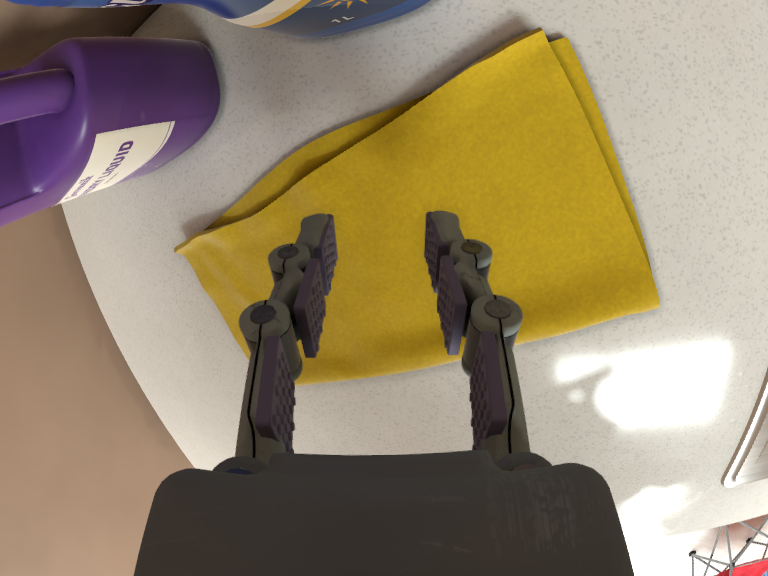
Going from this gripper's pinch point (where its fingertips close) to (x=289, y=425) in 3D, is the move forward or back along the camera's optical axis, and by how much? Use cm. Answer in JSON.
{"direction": "back", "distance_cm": 5.1}

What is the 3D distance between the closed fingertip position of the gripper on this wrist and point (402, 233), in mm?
75

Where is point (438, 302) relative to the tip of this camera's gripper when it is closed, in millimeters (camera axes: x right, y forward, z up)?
(20, -15, -17)

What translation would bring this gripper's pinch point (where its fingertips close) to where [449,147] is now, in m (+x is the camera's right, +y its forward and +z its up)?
(0.036, 0.040, 0.063)

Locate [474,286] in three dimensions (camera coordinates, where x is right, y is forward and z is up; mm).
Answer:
(27, 107, 0)

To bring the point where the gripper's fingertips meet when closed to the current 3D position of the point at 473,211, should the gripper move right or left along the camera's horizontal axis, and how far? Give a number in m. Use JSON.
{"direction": "right", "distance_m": 0.050}

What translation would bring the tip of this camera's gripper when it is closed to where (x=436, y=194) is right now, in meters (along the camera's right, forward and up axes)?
(0.030, 0.054, 0.040)

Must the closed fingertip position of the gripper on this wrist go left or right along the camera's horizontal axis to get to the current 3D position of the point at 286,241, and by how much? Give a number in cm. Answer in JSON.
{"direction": "left", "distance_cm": 6.6}

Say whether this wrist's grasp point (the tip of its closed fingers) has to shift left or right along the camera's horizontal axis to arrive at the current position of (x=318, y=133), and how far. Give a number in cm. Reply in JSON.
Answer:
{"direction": "left", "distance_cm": 4.0}

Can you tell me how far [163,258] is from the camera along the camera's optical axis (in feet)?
1.06

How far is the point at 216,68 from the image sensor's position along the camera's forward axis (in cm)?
21.4

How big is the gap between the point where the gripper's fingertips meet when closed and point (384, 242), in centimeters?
8.0

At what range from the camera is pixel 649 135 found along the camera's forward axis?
14.3 centimetres

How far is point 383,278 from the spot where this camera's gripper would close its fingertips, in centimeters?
8.9

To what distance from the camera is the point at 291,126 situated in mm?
215

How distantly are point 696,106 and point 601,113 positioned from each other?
60 mm

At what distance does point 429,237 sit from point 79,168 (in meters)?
0.20

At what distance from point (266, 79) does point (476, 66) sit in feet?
0.46

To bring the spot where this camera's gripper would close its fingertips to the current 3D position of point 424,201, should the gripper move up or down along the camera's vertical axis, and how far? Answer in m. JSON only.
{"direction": "up", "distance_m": 0.037}

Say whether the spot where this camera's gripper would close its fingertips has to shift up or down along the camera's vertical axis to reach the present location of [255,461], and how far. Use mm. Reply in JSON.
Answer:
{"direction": "down", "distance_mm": 46}
